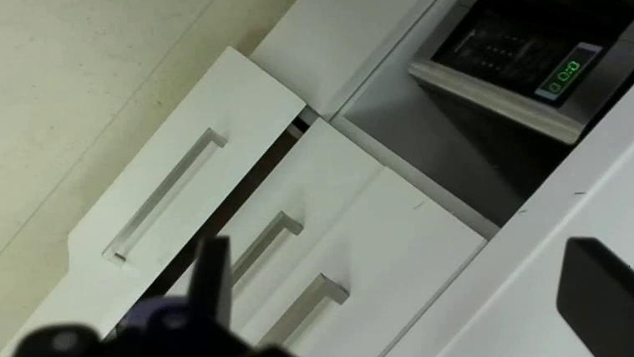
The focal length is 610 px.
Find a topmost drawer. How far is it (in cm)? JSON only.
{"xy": [238, 109], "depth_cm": 96.0}
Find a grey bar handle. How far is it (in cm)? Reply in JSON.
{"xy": [130, 234], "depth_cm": 95.6}
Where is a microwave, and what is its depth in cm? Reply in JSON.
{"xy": [565, 17], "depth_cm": 64.8}
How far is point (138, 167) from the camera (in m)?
1.132
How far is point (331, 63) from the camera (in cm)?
91.0
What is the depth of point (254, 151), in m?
0.844
